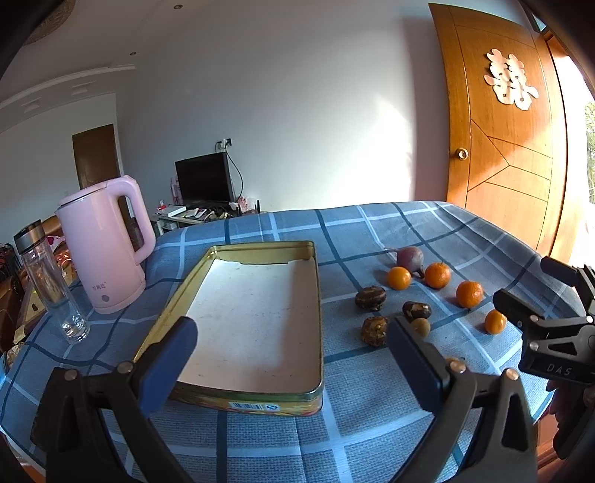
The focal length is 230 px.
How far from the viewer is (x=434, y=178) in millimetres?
1083

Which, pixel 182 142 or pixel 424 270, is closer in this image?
pixel 424 270

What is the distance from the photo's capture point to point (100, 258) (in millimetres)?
292

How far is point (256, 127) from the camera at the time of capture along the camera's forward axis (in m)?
1.544

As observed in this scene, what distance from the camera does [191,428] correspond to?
159mm

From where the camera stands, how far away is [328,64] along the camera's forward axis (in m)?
1.054

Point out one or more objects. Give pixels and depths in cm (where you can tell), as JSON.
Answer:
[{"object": "clear bottle", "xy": [51, 282]}, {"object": "pink kettle", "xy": [104, 245], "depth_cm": 29.4}]

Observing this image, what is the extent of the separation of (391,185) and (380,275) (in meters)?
1.098

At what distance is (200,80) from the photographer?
156.7 centimetres

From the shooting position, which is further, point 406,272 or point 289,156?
point 289,156

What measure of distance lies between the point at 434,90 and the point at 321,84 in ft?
2.324

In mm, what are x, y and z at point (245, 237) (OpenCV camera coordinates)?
(-96, -34, 477)

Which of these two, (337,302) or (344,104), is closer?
(337,302)

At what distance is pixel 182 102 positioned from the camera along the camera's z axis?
179.7 centimetres

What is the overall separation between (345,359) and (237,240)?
33.4cm

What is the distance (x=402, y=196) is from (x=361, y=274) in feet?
3.616

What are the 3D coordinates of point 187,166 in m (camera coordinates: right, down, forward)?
(-0.996, -0.842, 1.911)

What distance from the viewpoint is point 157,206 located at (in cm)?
286.8
